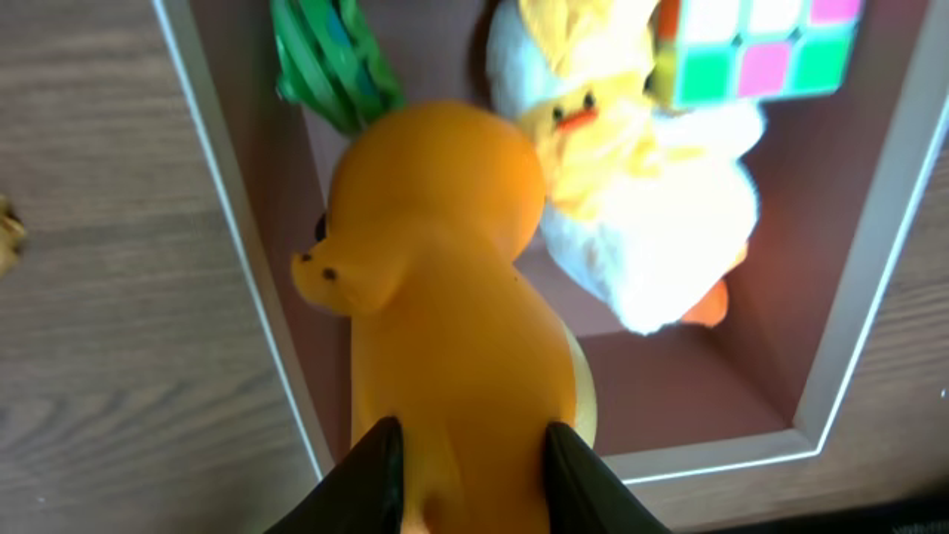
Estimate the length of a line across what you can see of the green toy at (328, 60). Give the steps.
True size ≈ 3.5 cm
Edge pixels: (276, 87), (374, 37)
Apparent size = √((374 - 276)² + (87 - 37)²) = 110 px
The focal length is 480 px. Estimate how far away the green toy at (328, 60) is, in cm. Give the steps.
Depth = focal length · true size / apparent size = 480 · 3.5 / 110 = 15.3 cm
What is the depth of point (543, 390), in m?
0.088
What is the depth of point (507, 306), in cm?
9.4
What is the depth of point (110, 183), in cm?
20.2
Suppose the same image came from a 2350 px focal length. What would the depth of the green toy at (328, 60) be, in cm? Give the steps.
Depth = focal length · true size / apparent size = 2350 · 3.5 / 110 = 74.8 cm
